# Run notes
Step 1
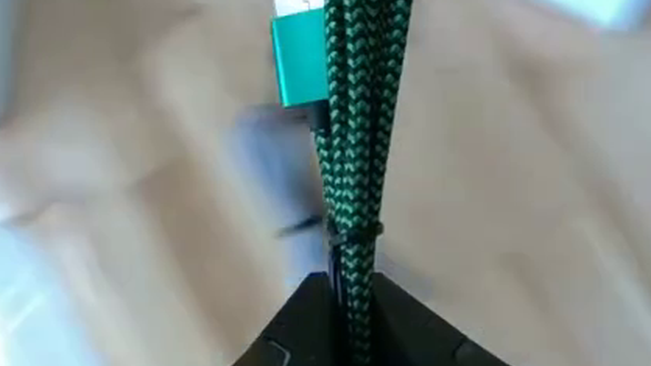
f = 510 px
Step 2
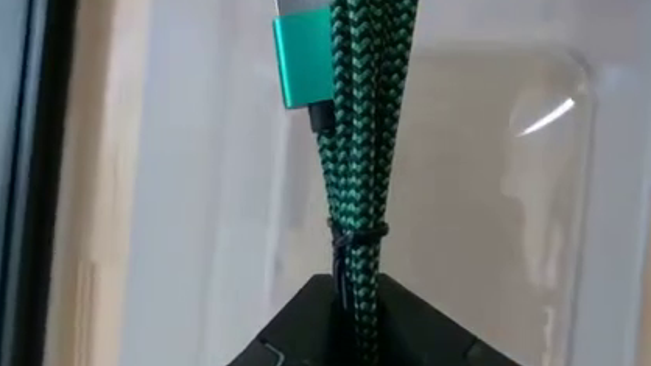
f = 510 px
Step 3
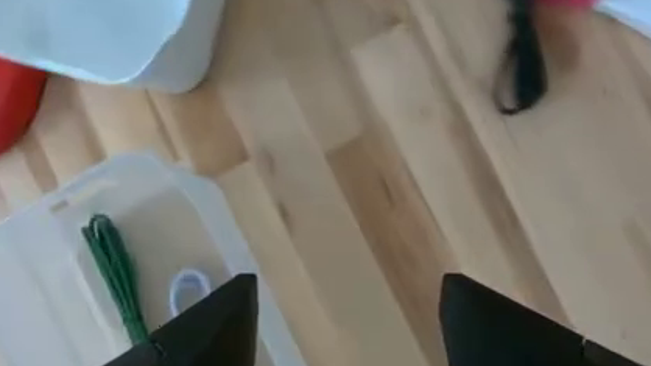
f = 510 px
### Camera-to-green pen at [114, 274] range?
13.1 inches.

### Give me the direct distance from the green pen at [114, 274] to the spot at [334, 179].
6.3 inches.

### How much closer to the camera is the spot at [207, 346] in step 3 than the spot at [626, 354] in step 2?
4.1 inches.

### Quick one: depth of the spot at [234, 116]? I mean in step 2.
9.2 inches.

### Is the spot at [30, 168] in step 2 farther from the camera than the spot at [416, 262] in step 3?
No.

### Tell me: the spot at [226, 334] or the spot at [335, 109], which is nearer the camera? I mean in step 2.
The spot at [335, 109].

